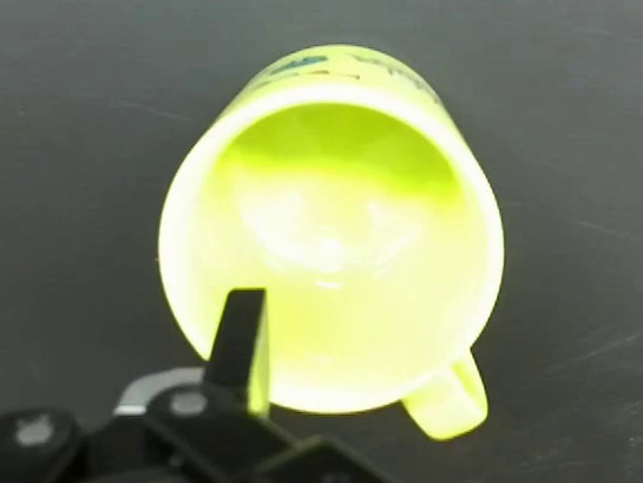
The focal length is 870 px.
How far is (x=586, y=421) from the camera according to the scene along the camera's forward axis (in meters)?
0.337

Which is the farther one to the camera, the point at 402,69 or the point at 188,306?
the point at 402,69

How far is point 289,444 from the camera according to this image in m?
0.104

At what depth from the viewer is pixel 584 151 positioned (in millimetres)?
301

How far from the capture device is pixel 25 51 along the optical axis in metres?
0.296

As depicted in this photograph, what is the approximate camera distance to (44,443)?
4.18 inches

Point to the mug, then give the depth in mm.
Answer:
[341,243], 304 mm

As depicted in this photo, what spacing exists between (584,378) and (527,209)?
7.3cm

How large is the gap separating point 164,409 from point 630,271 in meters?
0.241

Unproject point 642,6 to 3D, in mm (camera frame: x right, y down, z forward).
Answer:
(107, -78, 283)

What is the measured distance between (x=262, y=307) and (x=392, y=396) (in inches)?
3.37

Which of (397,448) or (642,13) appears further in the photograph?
(397,448)

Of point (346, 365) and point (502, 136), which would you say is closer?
point (346, 365)

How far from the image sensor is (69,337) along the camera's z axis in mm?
332

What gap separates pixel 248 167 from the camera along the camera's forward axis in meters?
0.298

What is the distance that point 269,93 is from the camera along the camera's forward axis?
203 mm

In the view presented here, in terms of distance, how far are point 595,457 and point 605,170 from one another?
0.118 m

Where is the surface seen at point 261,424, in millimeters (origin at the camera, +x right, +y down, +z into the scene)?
(-8, 23, 112)
